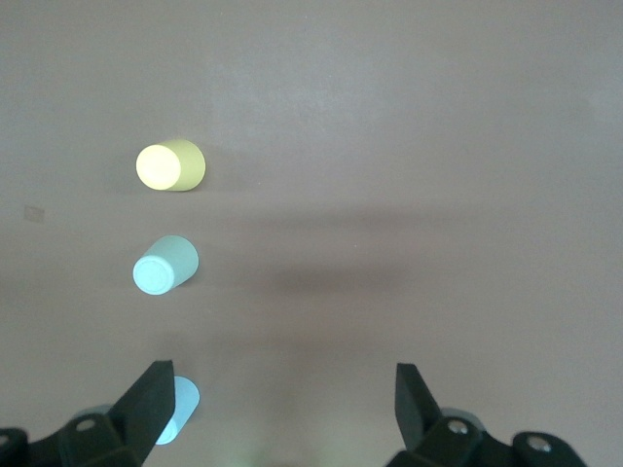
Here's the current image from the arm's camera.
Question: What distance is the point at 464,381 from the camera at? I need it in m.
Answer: The point at 464,381 sits about 0.635 m away.

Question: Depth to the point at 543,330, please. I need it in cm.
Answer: Somewhere near 61.4 cm.

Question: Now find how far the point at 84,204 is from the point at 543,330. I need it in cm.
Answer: My estimate is 75.6 cm.

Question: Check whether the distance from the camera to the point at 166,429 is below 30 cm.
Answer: no

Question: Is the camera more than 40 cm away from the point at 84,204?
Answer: yes

